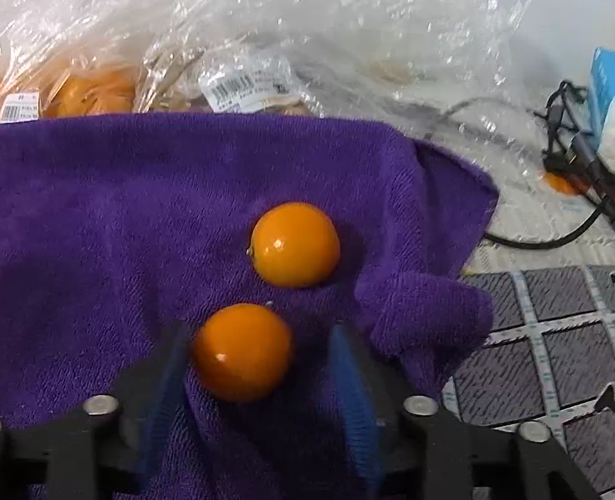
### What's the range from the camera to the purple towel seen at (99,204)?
About 0.189 meters.

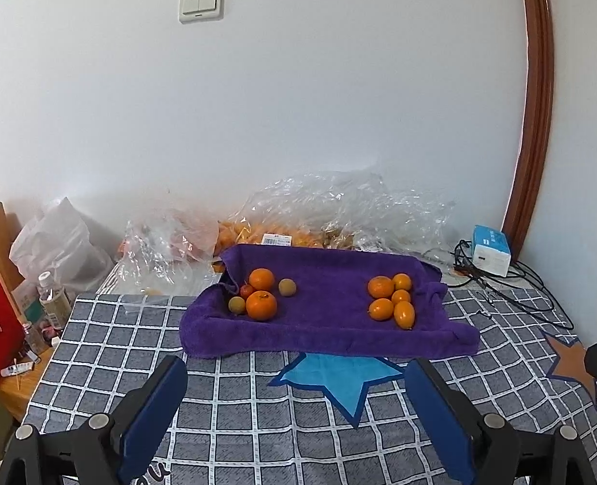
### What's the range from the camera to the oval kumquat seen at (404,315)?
About 0.385 meters.

